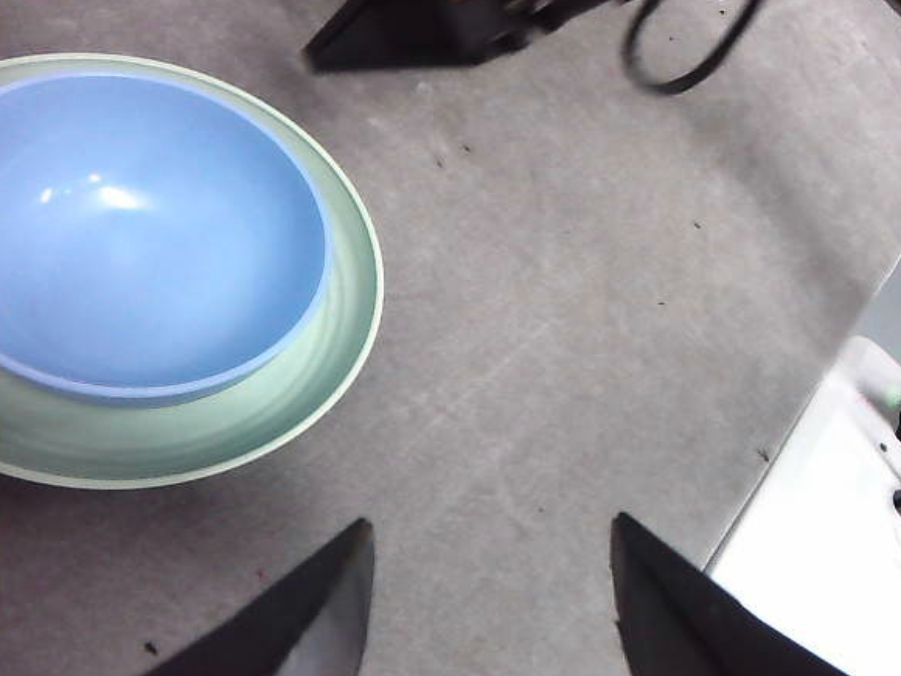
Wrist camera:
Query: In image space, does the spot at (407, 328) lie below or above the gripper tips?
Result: Above.
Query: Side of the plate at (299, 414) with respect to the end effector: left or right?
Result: Left.
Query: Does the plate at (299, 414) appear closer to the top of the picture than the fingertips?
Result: Yes.
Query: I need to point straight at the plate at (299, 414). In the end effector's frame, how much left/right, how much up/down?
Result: Left 7.5 cm, then down 3.9 cm.
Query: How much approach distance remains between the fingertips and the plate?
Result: 13.9 cm.
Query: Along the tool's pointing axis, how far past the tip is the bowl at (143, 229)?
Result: 19.1 cm.
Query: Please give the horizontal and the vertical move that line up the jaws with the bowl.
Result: Left 14.7 cm, then up 2.2 cm.
